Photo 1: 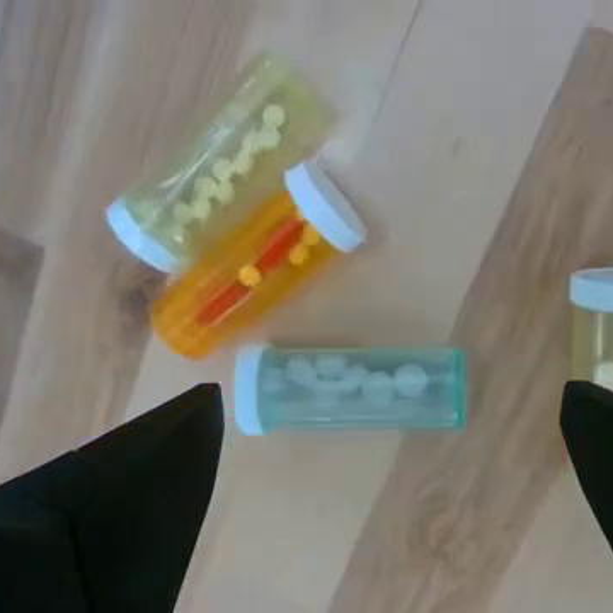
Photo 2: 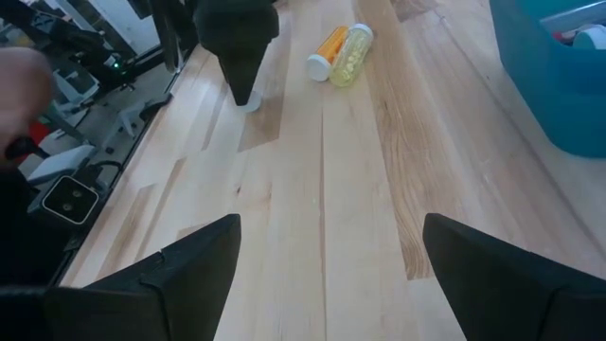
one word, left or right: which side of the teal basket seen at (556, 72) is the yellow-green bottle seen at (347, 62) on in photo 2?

left

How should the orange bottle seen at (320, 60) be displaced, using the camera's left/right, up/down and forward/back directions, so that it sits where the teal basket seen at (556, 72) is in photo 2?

right by 8.6 cm / down by 6.6 cm / back by 16.8 cm

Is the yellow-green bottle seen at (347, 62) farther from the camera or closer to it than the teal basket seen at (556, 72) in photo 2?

farther

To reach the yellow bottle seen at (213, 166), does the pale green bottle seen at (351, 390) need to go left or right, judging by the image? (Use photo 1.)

left

